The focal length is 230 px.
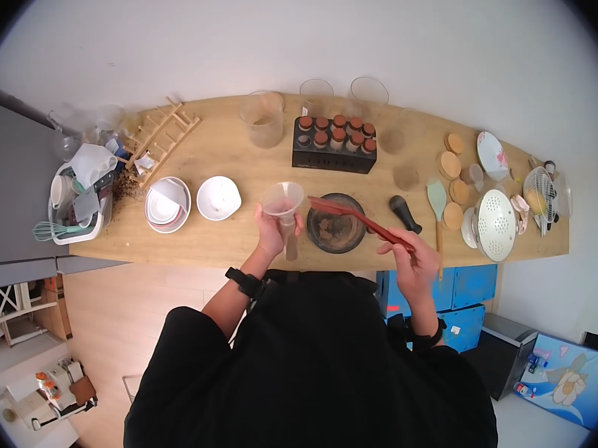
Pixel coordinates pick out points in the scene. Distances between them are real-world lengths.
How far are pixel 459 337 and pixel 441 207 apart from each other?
53.97 inches

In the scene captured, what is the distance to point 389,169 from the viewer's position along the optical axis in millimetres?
619

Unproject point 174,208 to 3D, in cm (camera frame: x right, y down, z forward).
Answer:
(-31.5, -4.2, 52.1)

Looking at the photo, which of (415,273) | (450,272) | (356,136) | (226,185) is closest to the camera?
(415,273)

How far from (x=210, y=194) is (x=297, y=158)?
0.247m

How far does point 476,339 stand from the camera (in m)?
1.286

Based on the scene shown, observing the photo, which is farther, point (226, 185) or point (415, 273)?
point (226, 185)

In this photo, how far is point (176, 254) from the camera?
0.586 meters

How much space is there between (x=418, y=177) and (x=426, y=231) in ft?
0.540

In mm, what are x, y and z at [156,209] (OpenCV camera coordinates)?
(-377, -42, 523)

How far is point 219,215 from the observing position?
1.868 ft

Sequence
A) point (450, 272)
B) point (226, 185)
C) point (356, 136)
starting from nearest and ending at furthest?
point (356, 136) → point (226, 185) → point (450, 272)

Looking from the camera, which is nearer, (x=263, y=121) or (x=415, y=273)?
(x=415, y=273)

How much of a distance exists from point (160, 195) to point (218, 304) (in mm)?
366

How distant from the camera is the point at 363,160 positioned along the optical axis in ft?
1.812

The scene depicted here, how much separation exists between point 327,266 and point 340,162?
0.268m

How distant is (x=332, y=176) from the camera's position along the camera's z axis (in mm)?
611

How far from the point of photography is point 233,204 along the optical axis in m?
0.562

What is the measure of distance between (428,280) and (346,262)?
0.322 metres

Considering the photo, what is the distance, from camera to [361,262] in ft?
1.857

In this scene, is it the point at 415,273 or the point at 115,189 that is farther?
the point at 115,189

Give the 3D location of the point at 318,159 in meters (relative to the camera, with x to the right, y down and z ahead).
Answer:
(0.050, -0.163, 0.564)

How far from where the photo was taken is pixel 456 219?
2.027ft
